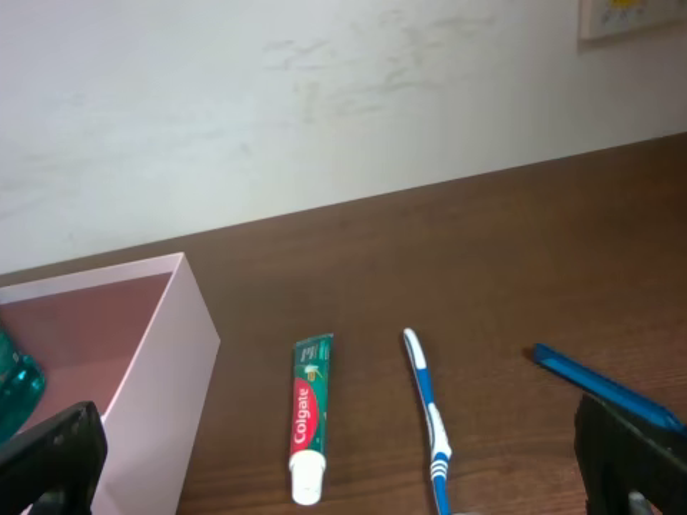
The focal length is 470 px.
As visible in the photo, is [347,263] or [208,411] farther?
[347,263]

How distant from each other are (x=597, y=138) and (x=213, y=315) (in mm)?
529

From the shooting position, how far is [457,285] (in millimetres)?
418

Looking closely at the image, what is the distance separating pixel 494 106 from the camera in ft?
1.907

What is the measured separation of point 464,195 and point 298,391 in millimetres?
357

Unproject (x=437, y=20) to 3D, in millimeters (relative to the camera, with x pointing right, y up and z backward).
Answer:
(106, 269, -528)

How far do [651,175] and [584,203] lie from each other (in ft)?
0.336

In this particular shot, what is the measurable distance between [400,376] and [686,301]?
0.219 meters

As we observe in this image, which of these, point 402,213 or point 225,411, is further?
point 402,213

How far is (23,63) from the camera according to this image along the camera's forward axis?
51.8cm

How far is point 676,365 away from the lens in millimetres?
300

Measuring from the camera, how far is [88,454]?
88 millimetres

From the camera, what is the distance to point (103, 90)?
0.539m

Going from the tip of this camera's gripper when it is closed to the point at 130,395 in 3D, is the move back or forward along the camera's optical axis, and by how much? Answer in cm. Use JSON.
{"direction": "forward", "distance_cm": 14.5}

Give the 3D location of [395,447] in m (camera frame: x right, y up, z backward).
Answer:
(0.032, -0.116, -0.284)

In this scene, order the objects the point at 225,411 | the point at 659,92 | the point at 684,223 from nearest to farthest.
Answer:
the point at 225,411 → the point at 684,223 → the point at 659,92

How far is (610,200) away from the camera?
1.634 feet

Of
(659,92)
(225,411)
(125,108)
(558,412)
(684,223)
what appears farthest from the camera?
(659,92)

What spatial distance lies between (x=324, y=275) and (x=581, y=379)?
253 mm

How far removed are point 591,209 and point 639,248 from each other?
8.6 cm

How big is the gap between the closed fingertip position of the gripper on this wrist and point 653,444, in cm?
5.6

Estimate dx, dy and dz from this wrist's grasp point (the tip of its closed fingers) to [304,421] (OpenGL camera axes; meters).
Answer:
(-0.021, -0.067, -0.193)

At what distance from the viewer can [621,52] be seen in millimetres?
560

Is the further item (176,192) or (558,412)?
(176,192)

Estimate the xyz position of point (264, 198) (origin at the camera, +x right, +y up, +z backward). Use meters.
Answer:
(-0.107, 0.080, -0.621)

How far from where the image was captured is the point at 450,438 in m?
0.283

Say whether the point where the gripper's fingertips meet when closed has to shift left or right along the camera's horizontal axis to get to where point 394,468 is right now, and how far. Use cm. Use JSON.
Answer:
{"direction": "right", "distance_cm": 3.3}
